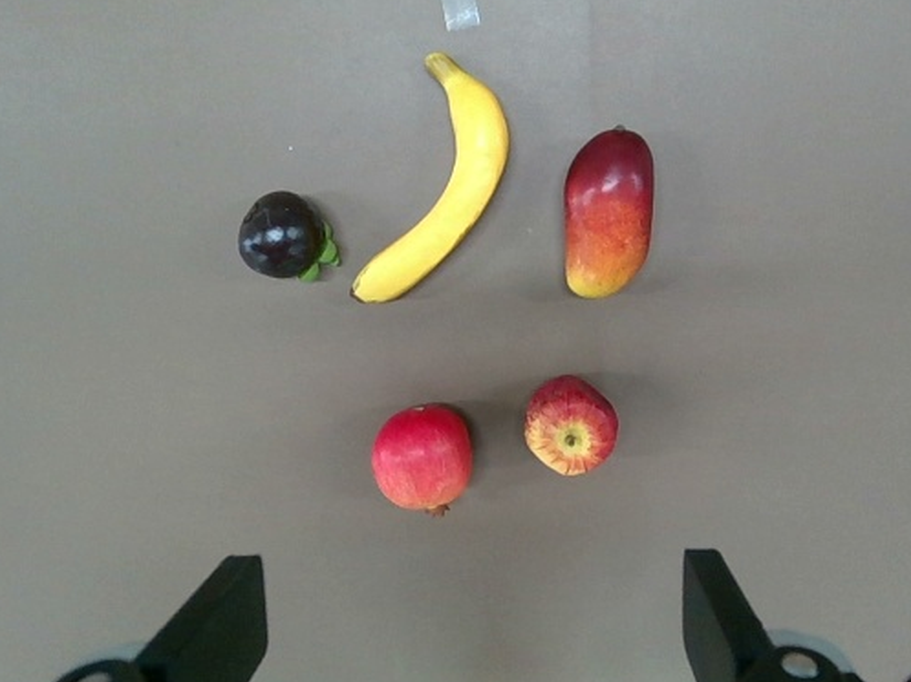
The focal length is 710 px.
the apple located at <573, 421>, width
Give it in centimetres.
7.1 centimetres
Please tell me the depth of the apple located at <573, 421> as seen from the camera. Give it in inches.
20.2 inches
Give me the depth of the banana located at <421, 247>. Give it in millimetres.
513 millimetres
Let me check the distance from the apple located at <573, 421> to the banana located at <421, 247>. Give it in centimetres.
16.7 centimetres
